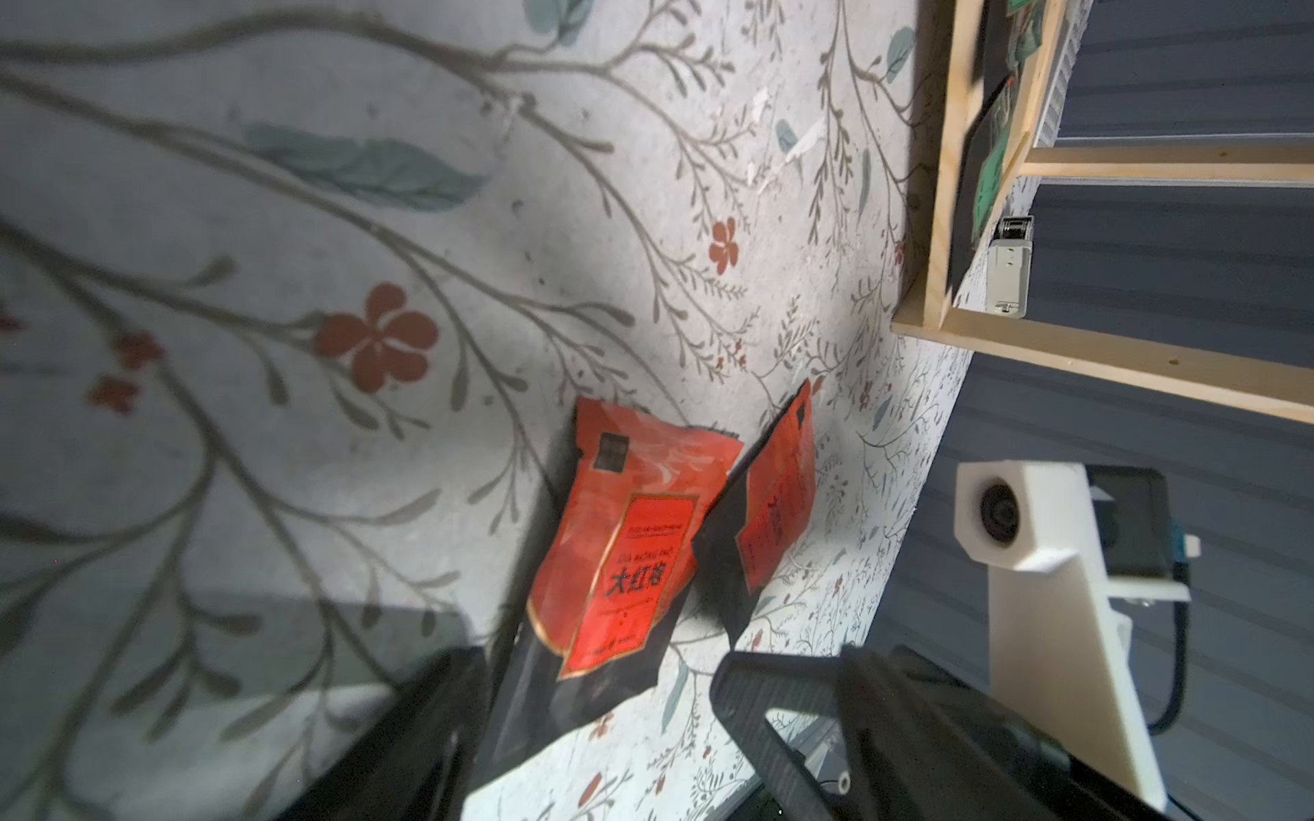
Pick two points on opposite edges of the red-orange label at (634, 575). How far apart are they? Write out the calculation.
Actual size ≈ 4.8 cm
Opposite edges: (599, 664), (666, 496)
Size in pixels = sqrt((666 - 599)^2 + (664 - 496)^2) = 181 px
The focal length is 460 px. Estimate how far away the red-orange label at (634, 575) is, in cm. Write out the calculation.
Distance from the camera = focal length * actual size / size in pixels = 460 * 4.8 / 181 = 12.2 cm
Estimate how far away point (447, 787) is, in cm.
8.2
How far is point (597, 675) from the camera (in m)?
0.13
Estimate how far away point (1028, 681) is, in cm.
15.4
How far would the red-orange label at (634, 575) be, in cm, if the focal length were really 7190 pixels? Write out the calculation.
Distance from the camera = focal length * actual size / size in pixels = 7190 * 4.8 / 181 = 190.7 cm
